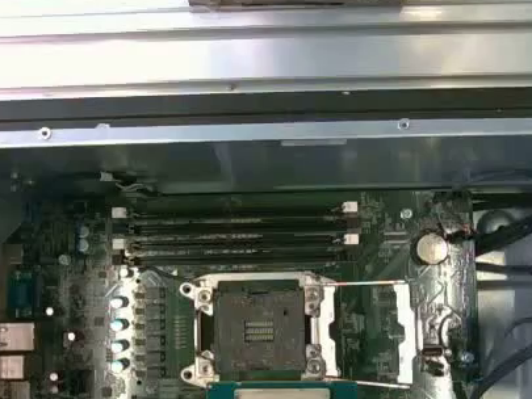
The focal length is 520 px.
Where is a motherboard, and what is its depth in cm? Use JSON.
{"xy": [151, 297], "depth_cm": 34.1}
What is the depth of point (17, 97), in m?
0.384
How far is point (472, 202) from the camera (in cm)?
34.4
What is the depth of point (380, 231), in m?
0.344
